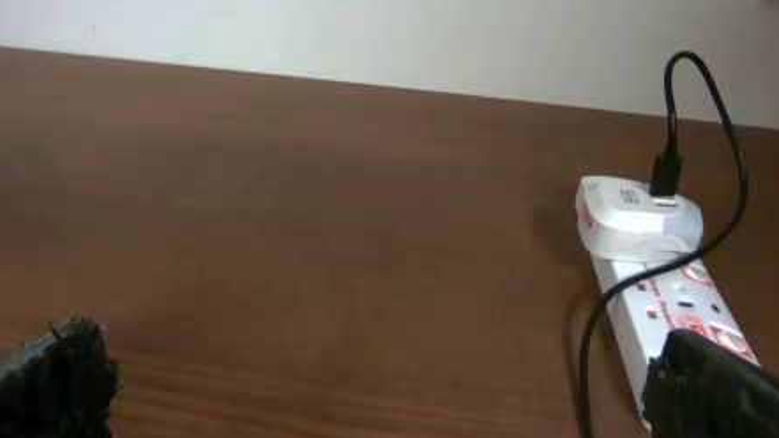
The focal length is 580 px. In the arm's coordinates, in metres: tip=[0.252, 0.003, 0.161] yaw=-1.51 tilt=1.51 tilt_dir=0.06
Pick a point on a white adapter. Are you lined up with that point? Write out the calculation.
White adapter: at (642, 230)
Going straight down, the gripper lands: below the picture
Offset right in the picture ≈ 0.161 m
Offset up in the picture ≈ 0.214 m
Picture right, in the arm's axes = (cos(yaw), sin(yaw)) = (cos(-1.51), sin(-1.51)) = (0.061, -0.998)
Picture up, in the arm's axes = (-sin(yaw), cos(yaw)) = (0.998, 0.061)
Move = offset right * picture right + offset up * picture up = 0.161 * (0.061, -0.998) + 0.214 * (0.998, 0.061) = (0.223, -0.148) m
New position = tip + move = (0.252, 0.003) + (0.223, -0.148) = (0.475, -0.145) m
Length of the move = sqrt(0.223^2 + (-0.148)^2) = 0.268 m
Lined up (within 0.02 m)? 0.268 >= 0.02, so no
